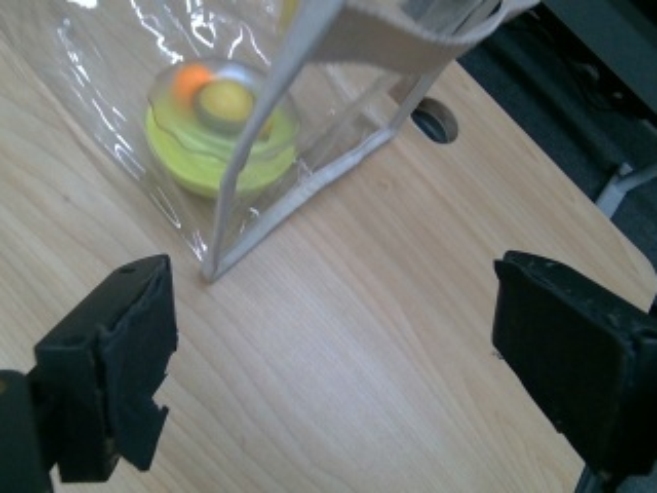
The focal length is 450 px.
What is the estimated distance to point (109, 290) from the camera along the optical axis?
79mm

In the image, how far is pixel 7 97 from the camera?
0.815 feet

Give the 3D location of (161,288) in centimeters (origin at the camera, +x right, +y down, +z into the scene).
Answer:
(-3.2, 0.8, 8.4)

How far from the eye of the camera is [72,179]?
246mm

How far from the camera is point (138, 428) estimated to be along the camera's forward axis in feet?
0.238

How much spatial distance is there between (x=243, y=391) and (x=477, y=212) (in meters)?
0.238

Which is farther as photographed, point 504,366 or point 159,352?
point 504,366

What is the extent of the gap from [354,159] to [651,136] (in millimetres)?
2090

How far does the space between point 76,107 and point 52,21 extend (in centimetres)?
6.9

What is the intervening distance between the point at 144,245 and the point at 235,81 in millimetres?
107

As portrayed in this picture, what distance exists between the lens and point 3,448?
47 millimetres

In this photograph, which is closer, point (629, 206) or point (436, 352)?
point (436, 352)

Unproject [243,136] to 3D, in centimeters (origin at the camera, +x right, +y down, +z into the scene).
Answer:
(-3.0, -3.8, 15.3)

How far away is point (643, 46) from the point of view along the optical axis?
54.71 inches

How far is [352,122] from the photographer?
34.6cm

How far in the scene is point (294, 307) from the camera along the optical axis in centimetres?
27.3

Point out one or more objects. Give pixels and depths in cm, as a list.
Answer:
- dish (220, 142): 22.9 cm
